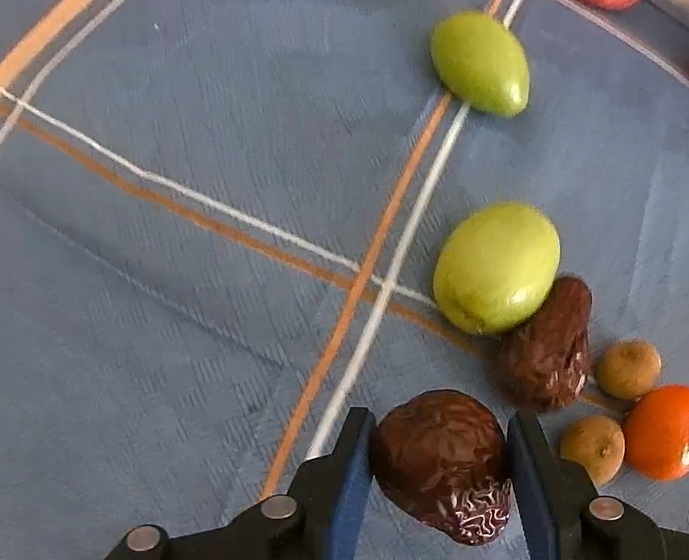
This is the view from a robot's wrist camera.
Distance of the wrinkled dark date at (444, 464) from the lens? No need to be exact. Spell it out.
Nine centimetres.
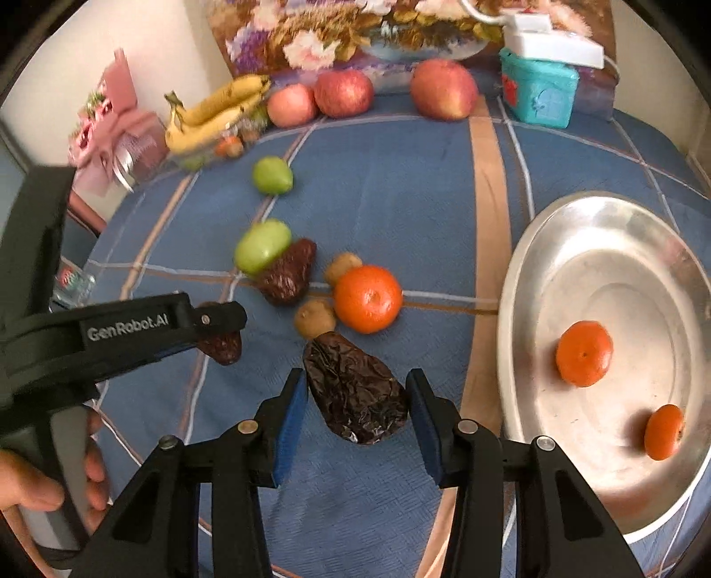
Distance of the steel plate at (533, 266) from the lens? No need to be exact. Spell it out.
Fourteen centimetres.
